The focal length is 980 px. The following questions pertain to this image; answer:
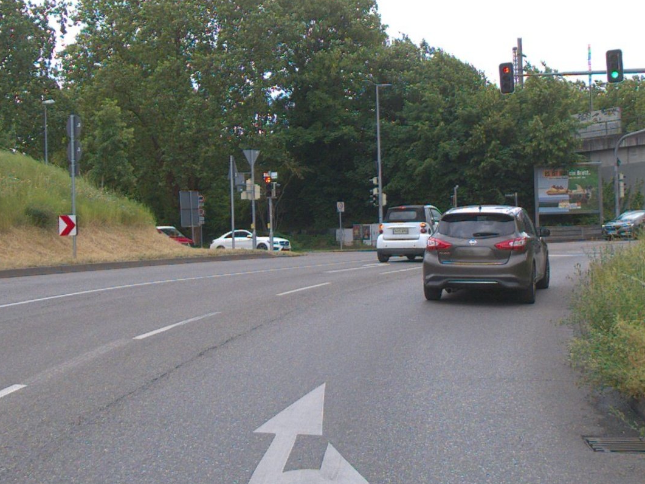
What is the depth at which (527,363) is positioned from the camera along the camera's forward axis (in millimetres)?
10101

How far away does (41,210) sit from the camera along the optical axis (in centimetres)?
2825

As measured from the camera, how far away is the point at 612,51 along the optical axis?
3289 cm

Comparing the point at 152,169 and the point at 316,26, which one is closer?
the point at 152,169

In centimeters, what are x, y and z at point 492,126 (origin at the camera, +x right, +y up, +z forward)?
(1009, 655, 5884)

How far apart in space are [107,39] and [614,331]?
61.3 m

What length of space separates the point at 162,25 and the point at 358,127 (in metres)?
14.6

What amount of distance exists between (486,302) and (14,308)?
7.45 m

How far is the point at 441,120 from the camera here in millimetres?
61484

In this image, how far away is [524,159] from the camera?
5855 centimetres

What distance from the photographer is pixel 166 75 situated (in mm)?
60321

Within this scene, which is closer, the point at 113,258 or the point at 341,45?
the point at 113,258

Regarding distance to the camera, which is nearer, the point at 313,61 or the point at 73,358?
the point at 73,358

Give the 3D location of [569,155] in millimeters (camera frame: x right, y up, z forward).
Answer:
(14405, 4825, 57708)

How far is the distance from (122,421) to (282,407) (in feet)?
4.13

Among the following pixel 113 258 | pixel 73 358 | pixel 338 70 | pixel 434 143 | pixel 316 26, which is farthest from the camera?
pixel 316 26

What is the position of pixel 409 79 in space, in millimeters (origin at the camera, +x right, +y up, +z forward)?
(5607, 9986, 63211)

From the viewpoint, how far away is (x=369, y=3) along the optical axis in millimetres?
67924

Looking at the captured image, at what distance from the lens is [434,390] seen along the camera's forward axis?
8636 millimetres

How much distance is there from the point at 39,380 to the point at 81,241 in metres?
21.6

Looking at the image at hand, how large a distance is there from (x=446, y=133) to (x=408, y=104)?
10.3 feet

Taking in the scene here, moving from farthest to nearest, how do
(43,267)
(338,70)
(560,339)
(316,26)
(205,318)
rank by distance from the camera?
(316,26), (338,70), (43,267), (205,318), (560,339)

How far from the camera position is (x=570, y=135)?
189 ft
